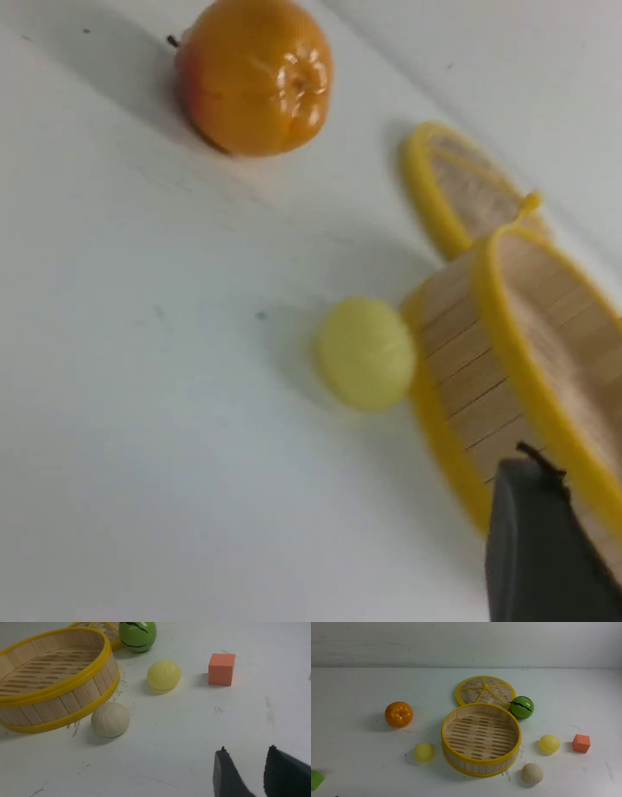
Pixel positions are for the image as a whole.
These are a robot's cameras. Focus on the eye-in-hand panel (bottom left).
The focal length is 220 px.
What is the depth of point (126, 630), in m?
0.42
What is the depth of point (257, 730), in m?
0.28
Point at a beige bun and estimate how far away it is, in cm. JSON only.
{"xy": [110, 719], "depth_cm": 29.0}
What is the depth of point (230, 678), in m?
0.33
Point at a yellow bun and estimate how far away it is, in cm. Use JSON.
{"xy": [164, 674], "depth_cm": 34.0}
